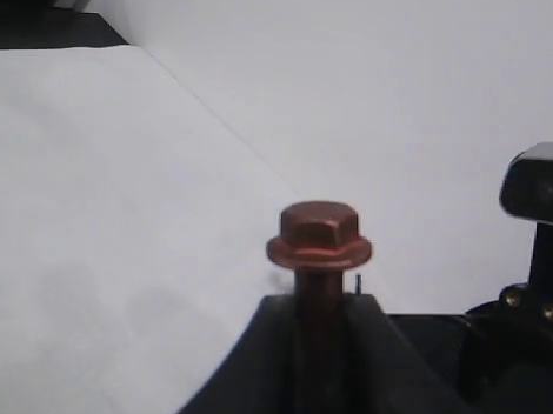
[request] I need to know: is the copper bolt at (x=319, y=239) over 200 mm from the camera? (yes/no)
[reply] No
[request] Which one is deeper in the image, the point at (x=540, y=198) or the point at (x=366, y=111)?
[reply] The point at (x=366, y=111)
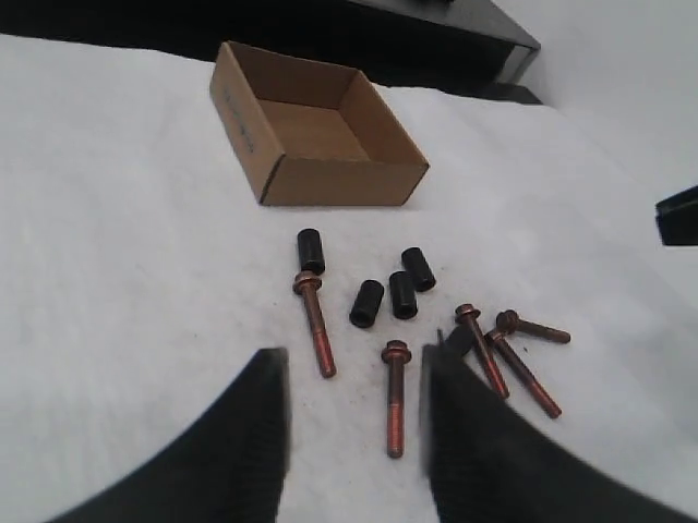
[request] I need to know: is the point at (x=145, y=123) over 1100 mm from the camera? (yes/no)
[reply] No
[request] Which one is deeper in the image, the point at (x=614, y=104) or the box at (x=317, y=135)?
[reply] The point at (x=614, y=104)
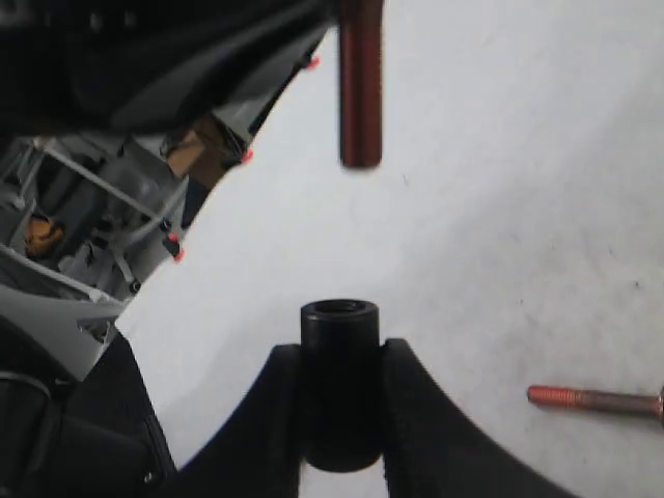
[request] I need to know: is the point at (x=596, y=131) over 490 mm from the camera? (yes/no)
[reply] No
[request] Which one is deeper in the image, the point at (x=310, y=269) or the black cylindrical sleeve at (x=341, y=385)?
[reply] The point at (x=310, y=269)
